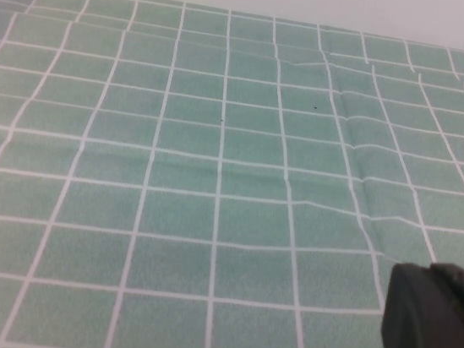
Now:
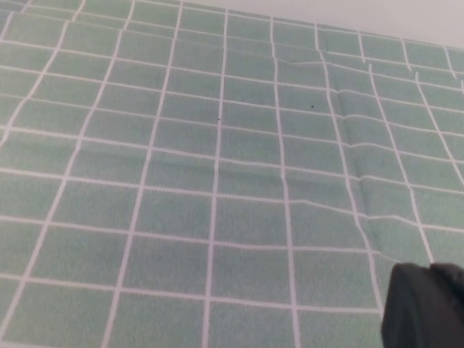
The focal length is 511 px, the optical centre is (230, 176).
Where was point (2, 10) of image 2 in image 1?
[6, 11]
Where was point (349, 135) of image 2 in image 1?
[352, 136]
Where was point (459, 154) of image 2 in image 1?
[462, 155]
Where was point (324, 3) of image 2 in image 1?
[327, 5]
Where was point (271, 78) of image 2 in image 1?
[274, 80]
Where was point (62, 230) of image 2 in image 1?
[65, 230]
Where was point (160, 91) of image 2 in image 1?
[163, 92]
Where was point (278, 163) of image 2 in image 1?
[281, 164]
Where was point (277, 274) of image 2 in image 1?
[280, 276]
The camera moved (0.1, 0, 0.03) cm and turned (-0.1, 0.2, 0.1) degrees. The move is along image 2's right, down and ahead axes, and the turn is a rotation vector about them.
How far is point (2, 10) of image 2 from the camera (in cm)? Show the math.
Same point in image 1: (6, 11)
Lens distortion: small
Corrected for the turn = (6, 11) rotated by (0.1, -0.2, -0.1) degrees = (3, 10)
Parallax in x = 3 − 2 = 1 px, too small to triangulate
Depth ≈ 53.7 cm
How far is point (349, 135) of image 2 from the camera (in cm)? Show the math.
Same point in image 1: (352, 136)
Lens distortion: small
Corrected for the turn = (352, 136) rotated by (0.1, -0.2, -0.1) degrees = (350, 135)
Parallax in x = 350 − 349 = 1 px, too small to triangulate
Depth ≈ 46.7 cm
